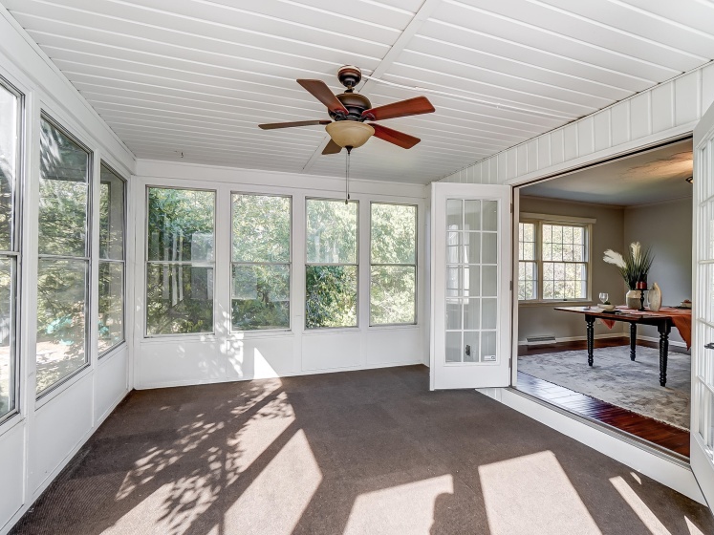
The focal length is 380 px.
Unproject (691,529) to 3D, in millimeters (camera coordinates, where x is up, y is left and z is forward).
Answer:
(-1387, -1770, 1954)

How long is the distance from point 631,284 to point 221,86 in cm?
553

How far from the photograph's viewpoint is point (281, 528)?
2042mm

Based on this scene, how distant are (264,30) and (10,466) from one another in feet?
8.80

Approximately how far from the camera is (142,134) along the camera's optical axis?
3.71 metres

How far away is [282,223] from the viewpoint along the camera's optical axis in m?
5.06

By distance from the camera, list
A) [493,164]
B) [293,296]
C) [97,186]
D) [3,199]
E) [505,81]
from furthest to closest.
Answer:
[293,296] > [493,164] > [97,186] > [505,81] > [3,199]

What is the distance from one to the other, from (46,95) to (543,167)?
388 centimetres

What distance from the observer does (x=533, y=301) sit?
673 cm

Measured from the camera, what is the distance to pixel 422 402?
394cm

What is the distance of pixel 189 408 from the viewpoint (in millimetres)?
3852

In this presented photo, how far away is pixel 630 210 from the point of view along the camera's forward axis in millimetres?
7300

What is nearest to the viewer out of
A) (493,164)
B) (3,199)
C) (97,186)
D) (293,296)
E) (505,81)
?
(3,199)

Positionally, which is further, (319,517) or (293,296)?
(293,296)

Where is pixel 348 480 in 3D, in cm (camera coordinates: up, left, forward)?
(-139, 5, 250)

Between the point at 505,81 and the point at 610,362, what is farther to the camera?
the point at 610,362

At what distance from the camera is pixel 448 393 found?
4.22 m

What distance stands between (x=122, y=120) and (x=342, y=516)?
3.52 m

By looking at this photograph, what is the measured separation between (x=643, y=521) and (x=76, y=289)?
4.09 m

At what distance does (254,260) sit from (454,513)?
3.66 meters

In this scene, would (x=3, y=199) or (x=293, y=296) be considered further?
(x=293, y=296)

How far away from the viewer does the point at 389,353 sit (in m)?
5.51

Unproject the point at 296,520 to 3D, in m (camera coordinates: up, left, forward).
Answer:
(-1.38, 0.33, 2.11)
